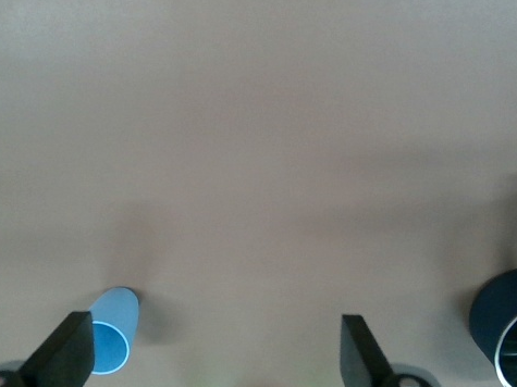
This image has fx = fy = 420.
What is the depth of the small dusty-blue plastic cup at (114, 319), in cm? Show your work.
Actual size ~ 11.6 cm
Endpoints: (113, 288), (117, 370)
Apparent size = sqrt((117 - 113)**2 + (370 - 288)**2) = 82 px
Distance from the camera = focal length * actual size / apparent size = 420 * 11.6 / 82 = 59.4 cm
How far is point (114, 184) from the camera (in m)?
0.579
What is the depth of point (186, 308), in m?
0.630
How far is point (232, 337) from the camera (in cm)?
64.5
